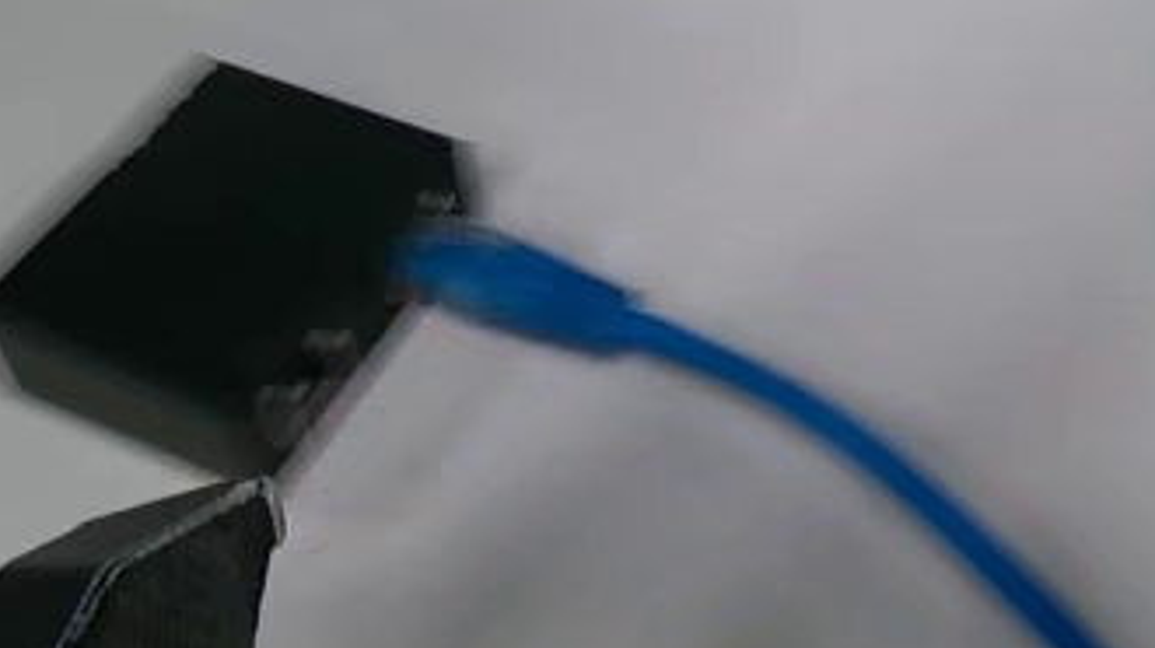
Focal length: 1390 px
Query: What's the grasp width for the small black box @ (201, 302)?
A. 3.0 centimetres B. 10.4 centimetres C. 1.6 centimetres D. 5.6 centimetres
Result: D
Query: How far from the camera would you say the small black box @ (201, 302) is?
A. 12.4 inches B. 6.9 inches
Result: B
